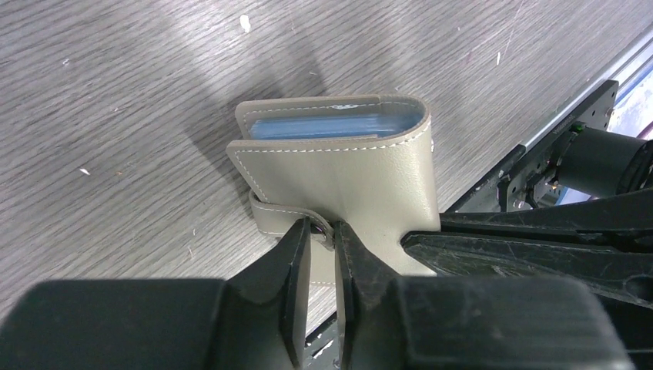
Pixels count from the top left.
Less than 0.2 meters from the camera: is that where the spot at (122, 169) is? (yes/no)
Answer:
yes
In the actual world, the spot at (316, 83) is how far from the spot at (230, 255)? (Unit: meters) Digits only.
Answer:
0.095
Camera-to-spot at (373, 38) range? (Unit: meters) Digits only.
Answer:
0.166
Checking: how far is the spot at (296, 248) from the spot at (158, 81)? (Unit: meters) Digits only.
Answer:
0.079
